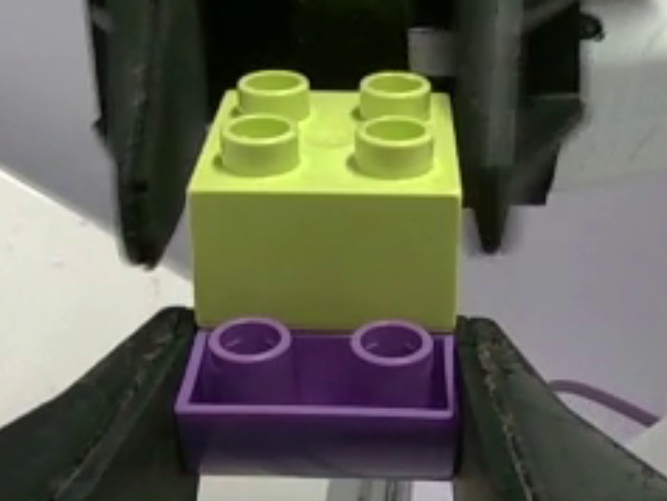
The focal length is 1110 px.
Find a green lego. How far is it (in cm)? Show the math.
Pixel: (322, 192)
Edge pixels: (189, 201), (460, 201)
Span in the image = 460 - 189 = 271 px
Real span ≈ 3.2 cm
Distance = focal length × real span / span in the image = 1110 × 3.2 / 271 = 13.1 cm
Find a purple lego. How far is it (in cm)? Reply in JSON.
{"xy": [271, 403], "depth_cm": 12.6}
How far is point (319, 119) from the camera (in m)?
0.15
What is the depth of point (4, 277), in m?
0.63
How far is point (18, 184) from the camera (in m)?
0.70
